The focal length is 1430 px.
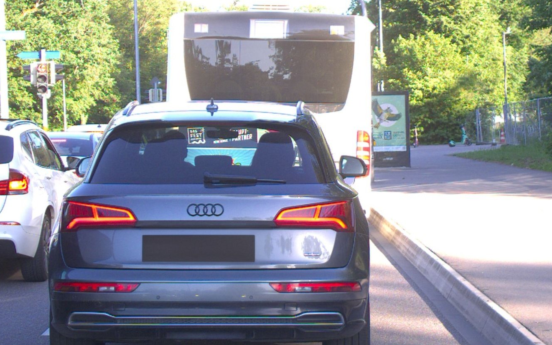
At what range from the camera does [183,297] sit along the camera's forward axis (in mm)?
7623

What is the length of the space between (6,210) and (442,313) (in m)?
4.10

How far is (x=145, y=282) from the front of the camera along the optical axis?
25.4ft

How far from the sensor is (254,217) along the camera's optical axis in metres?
7.66

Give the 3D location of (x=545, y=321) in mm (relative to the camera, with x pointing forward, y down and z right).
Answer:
(9830, 1013, 1843)

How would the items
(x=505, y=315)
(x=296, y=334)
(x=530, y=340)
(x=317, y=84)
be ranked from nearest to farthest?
(x=296, y=334), (x=530, y=340), (x=505, y=315), (x=317, y=84)

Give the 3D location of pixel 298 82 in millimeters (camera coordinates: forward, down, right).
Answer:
(17217, -1075, 274)

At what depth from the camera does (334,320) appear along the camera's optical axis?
25.3 ft

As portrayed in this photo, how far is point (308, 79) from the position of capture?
56.3 feet

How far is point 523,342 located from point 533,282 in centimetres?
279

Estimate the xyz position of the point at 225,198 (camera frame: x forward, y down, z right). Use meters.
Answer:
(7.71, 0.14, -0.27)

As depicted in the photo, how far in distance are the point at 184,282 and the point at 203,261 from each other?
155 millimetres

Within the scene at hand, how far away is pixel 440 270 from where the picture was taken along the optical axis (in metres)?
14.0

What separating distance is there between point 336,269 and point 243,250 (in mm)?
510

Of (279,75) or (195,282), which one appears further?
(279,75)

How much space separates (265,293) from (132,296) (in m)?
0.71

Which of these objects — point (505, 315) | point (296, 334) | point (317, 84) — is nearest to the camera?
point (296, 334)

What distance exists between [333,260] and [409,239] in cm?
1027

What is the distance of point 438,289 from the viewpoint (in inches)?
522

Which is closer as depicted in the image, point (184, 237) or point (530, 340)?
point (184, 237)

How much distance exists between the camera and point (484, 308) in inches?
435

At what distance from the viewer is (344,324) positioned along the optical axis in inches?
301

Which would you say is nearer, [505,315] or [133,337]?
[133,337]
